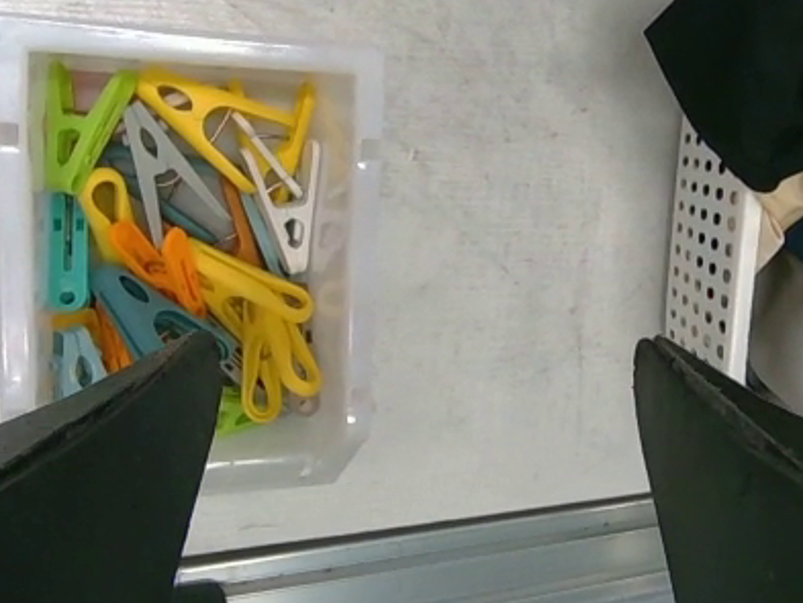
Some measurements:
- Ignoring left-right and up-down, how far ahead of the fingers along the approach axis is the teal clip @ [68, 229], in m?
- ~0.106m
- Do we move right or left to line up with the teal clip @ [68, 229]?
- left
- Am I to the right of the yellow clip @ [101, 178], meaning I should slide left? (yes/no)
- yes
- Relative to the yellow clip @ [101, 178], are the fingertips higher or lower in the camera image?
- lower
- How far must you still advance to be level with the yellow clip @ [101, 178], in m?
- ~0.119m
